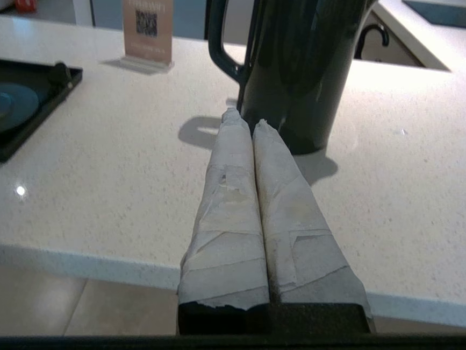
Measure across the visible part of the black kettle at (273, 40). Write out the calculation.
Physical span ≈ 19.1 cm
Edge pixels: (209, 15), (348, 70)
Apparent span = √((348 - 209)² + (70 - 15)²) = 149 px
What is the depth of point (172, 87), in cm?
60.4
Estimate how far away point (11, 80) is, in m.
0.560
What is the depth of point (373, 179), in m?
0.458
